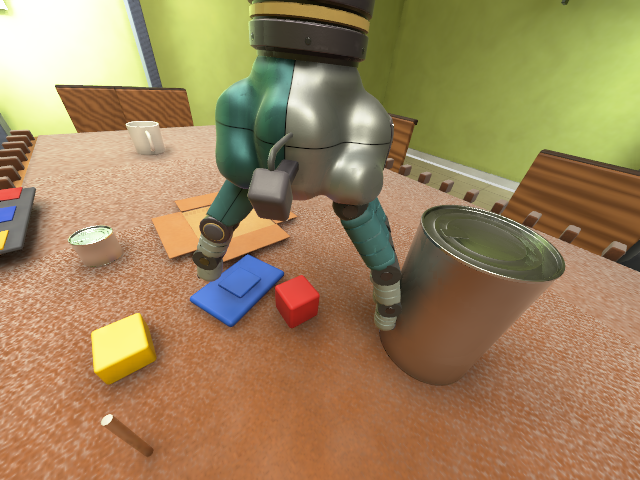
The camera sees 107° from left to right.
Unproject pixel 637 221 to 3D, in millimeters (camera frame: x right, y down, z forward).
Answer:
(1110, -65, 823)

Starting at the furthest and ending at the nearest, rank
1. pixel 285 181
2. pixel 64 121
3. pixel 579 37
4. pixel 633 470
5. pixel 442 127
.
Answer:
pixel 442 127
pixel 579 37
pixel 64 121
pixel 633 470
pixel 285 181

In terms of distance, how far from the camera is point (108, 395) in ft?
0.85

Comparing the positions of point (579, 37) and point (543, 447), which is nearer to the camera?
point (543, 447)

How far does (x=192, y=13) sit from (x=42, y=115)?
147.7 centimetres

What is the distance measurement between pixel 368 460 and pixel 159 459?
201 mm

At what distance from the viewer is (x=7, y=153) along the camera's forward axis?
0.71m

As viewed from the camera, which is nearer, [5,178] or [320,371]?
[320,371]

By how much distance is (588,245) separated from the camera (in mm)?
936

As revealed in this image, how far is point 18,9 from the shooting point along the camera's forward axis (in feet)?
5.09

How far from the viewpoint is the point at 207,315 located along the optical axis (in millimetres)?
350

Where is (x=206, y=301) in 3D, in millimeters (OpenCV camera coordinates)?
(-171, 93, 355)

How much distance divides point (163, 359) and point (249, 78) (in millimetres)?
328

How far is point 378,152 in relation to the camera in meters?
0.18

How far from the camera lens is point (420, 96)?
3.59m

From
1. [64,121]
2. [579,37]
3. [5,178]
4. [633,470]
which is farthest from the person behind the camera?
[579,37]

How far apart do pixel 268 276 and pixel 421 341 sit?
0.25 metres

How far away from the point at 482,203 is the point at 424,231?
2961mm

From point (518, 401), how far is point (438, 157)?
4.00 metres

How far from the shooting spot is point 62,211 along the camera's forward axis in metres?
0.53

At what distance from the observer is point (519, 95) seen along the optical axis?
2.75 meters

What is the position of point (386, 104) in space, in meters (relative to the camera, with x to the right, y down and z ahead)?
(1.145, -2.333, 4.052)

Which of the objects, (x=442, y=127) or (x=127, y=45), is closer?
(x=127, y=45)
